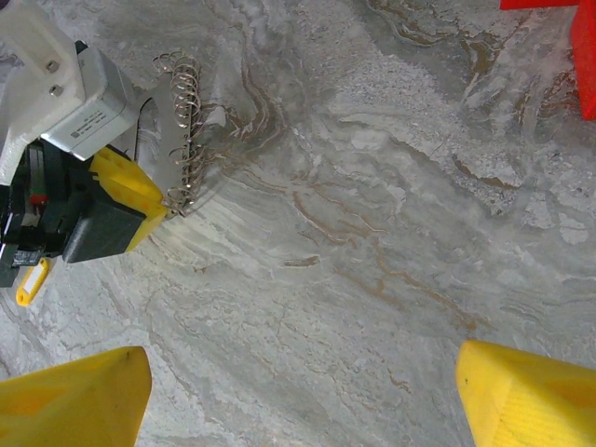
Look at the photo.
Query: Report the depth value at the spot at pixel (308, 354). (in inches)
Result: 8.6 in
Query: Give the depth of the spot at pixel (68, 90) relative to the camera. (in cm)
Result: 15.8 cm
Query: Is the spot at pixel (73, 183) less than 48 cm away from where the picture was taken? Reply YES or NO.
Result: YES
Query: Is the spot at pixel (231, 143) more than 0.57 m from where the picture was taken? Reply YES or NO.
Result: NO
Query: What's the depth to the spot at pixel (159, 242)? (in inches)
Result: 11.4 in
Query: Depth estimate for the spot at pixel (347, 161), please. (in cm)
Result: 24.3 cm
